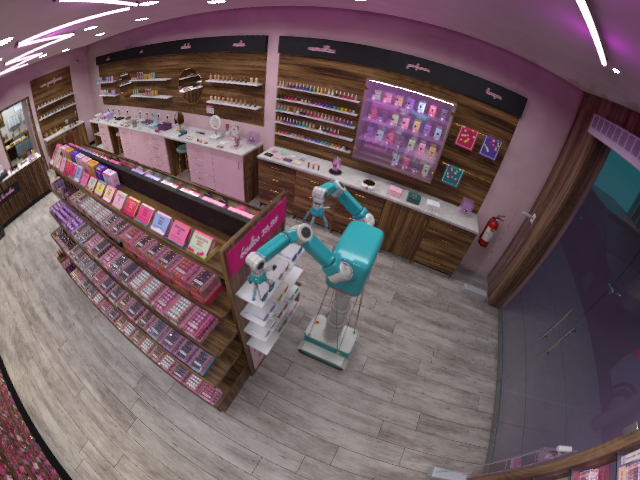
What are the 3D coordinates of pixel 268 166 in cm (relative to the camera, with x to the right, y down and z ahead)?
(-70.3, -100.4, 360.6)

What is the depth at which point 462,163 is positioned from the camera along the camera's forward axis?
2.87m

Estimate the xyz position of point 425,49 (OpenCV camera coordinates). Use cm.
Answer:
(113.4, -204.7, 229.6)

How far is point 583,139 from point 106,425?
5.33 meters

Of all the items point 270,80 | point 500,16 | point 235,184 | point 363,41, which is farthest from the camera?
point 235,184

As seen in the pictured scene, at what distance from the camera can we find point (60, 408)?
1456mm

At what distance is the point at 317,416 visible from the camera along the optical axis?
205.0 centimetres

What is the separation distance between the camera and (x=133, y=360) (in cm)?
210.7

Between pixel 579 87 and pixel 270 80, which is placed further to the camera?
pixel 270 80

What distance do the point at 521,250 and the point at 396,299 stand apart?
1.71 m

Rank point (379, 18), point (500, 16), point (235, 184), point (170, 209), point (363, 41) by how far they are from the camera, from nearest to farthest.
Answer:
1. point (500, 16)
2. point (170, 209)
3. point (379, 18)
4. point (363, 41)
5. point (235, 184)

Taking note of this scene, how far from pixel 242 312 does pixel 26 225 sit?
5493 mm

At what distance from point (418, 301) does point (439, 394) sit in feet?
3.88

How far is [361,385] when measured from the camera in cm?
231.0

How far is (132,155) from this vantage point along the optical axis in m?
4.73

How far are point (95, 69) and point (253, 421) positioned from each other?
8305mm

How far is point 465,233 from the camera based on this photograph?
295.0cm

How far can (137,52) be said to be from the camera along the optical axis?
3.62 meters

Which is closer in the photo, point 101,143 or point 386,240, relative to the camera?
point 386,240

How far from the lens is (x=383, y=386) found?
7.589ft

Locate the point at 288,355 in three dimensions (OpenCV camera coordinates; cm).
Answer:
(-30.4, 111.4, 247.2)

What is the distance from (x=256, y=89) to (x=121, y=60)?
378.9 centimetres

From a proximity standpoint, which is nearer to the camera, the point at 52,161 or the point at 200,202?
the point at 200,202
